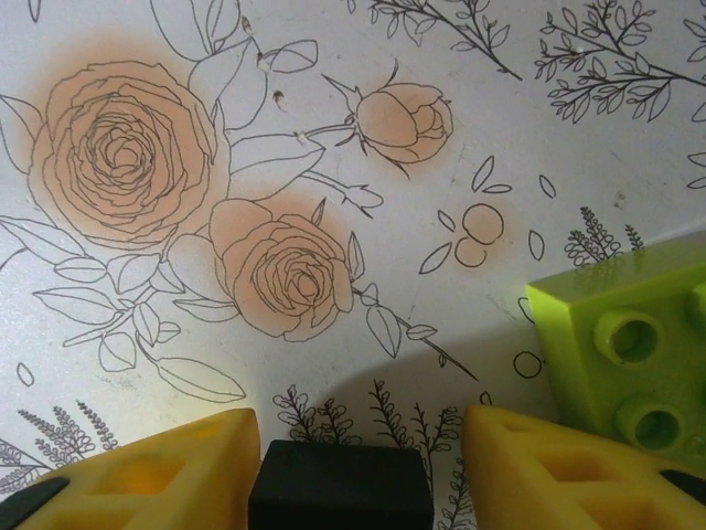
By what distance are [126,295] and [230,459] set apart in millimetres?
42

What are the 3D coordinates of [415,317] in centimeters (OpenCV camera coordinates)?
(1.3, 1.1, 9.2)

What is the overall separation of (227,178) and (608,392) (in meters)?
0.083

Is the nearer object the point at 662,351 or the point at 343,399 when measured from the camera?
the point at 662,351

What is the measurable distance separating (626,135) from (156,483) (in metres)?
0.110

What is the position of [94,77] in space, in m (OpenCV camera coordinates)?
(-0.053, -0.038, 0.086)

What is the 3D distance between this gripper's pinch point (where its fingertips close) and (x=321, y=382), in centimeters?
1.3

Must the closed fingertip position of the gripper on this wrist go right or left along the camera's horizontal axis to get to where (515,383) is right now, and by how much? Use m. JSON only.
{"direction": "right", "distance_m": 0.034}

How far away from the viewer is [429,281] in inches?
3.57

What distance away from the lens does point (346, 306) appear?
9.1cm

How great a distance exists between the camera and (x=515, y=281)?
90 millimetres

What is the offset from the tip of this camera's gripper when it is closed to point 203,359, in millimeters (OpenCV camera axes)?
(-34, -15, 0)

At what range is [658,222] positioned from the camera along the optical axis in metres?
0.088

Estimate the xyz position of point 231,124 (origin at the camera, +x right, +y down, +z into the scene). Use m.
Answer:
(-0.025, -0.028, 0.087)

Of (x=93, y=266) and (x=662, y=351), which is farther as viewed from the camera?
(x=93, y=266)

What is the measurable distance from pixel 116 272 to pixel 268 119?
0.150ft

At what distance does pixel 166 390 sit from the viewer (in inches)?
3.72

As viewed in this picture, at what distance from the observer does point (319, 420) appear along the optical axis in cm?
9.5

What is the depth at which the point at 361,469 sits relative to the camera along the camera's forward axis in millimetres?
83

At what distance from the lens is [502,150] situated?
87mm

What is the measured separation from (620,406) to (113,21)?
120 mm

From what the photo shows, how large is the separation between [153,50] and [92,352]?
0.213 ft

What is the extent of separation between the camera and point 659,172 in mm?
87
